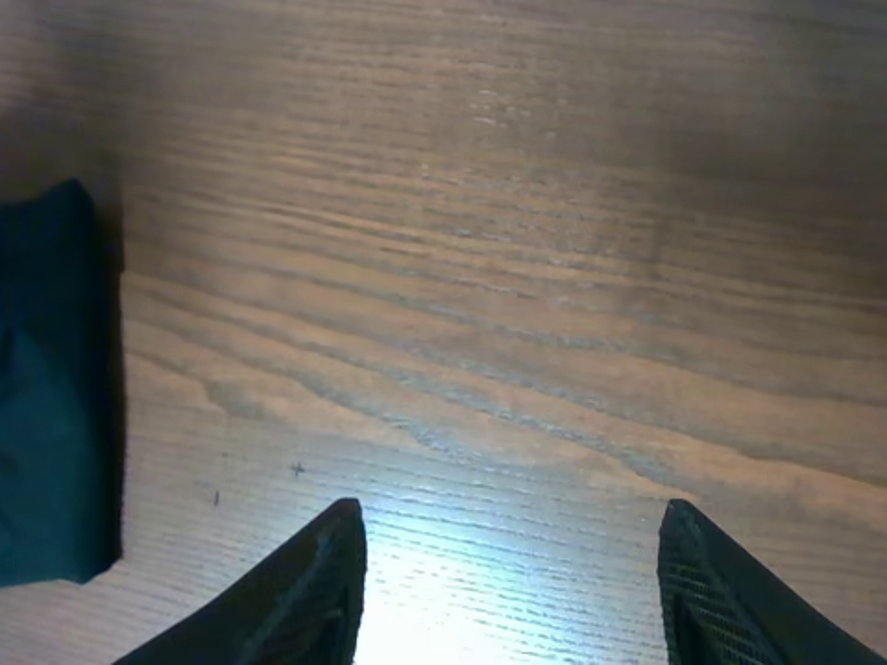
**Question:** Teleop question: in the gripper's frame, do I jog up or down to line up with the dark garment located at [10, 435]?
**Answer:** down

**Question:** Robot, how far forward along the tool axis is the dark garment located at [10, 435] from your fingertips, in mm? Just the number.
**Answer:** 140

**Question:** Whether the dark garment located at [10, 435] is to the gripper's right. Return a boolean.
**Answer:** false

